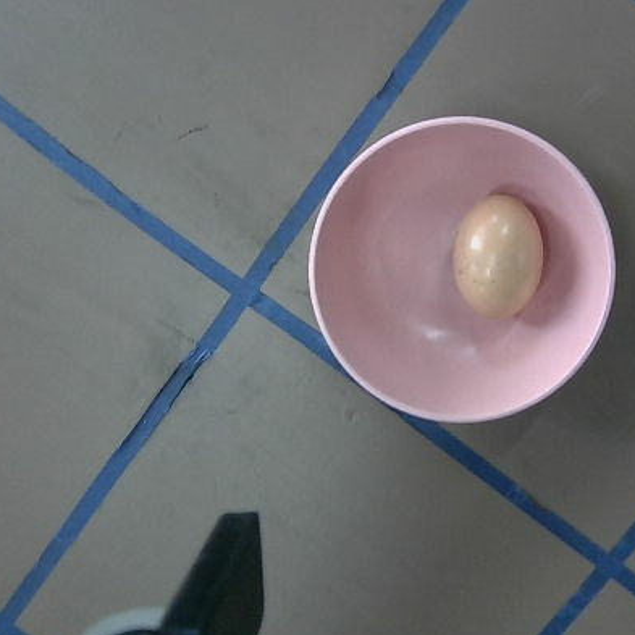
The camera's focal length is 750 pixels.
Query: What three-part shift, in the hand's frame, reaches the egg?
Result: Right by 0.9 in, up by 1.7 in and forward by 8.2 in.
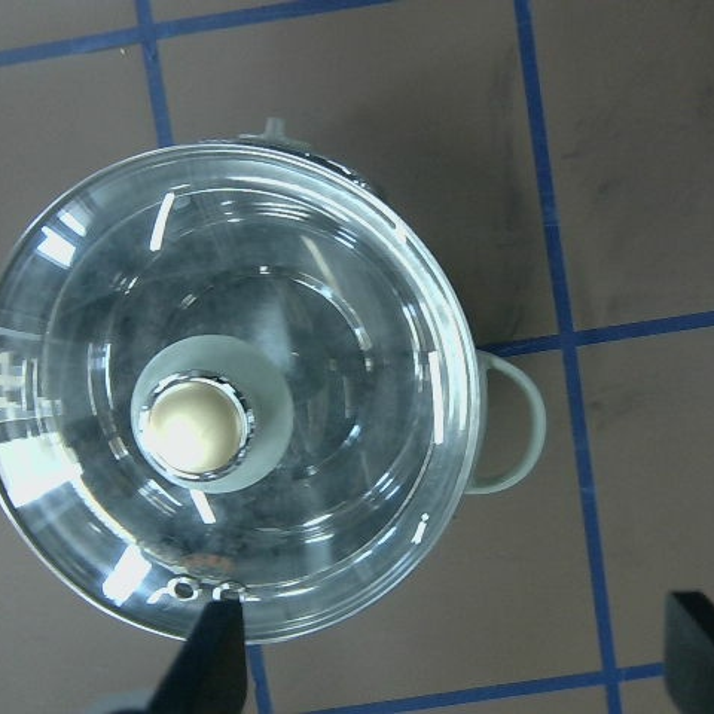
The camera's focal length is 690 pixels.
Query: What three-part shift, in the hand's frame, reaches the lid?
Result: Left by 3.1 in, up by 1.1 in and forward by 4.4 in.
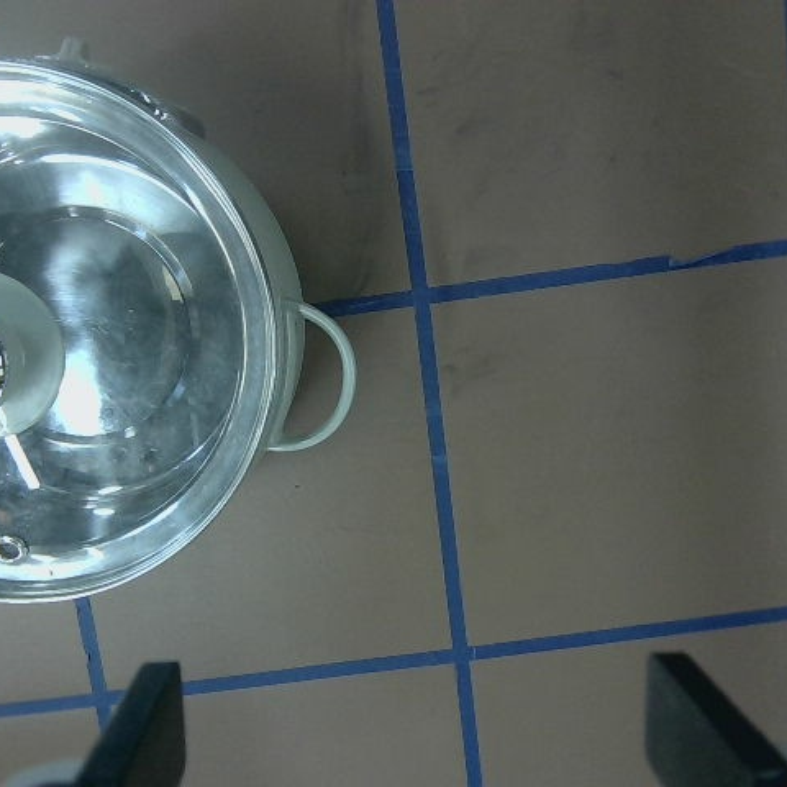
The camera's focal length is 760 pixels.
Query: What three-part shift, in the hand's frame, reaches the lid?
Result: Left by 5.6 in, up by 2.2 in and forward by 8.1 in.
